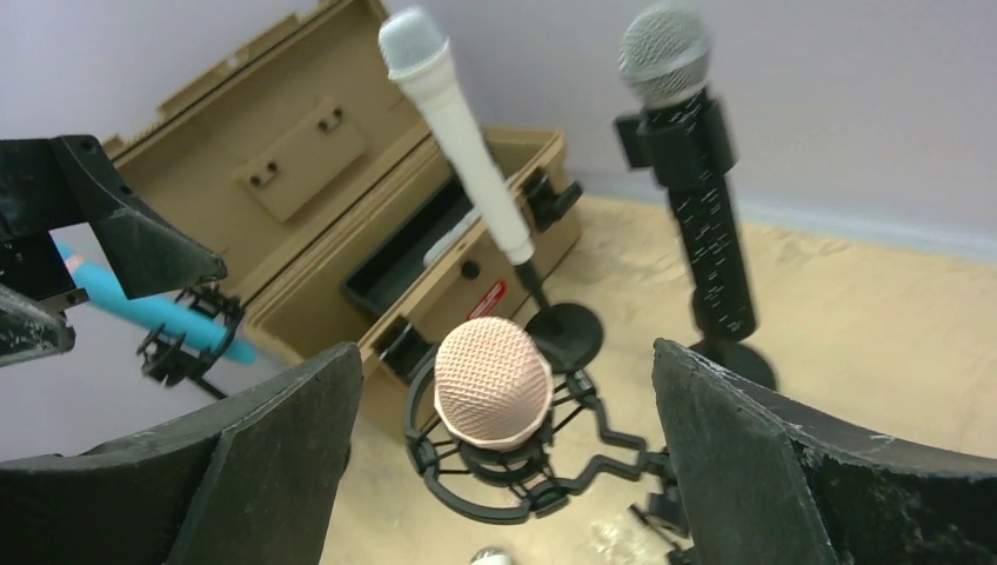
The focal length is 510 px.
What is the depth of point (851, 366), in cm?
50.0
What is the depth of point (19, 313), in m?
0.20
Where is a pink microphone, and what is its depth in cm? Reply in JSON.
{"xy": [492, 381], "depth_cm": 19.1}
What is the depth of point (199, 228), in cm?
64.6
